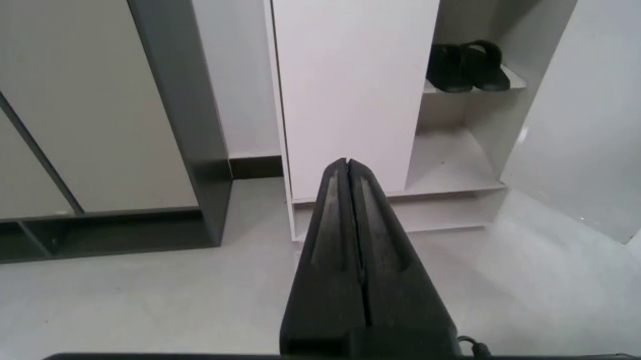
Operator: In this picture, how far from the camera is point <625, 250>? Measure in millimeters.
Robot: 846
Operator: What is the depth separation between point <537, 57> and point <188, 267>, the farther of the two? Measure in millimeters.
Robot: 134
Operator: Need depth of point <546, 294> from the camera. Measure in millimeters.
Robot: 763
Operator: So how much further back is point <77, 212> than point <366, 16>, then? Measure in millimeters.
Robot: 176
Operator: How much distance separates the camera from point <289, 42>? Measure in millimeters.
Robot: 581
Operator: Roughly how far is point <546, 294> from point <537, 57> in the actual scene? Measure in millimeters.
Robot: 535
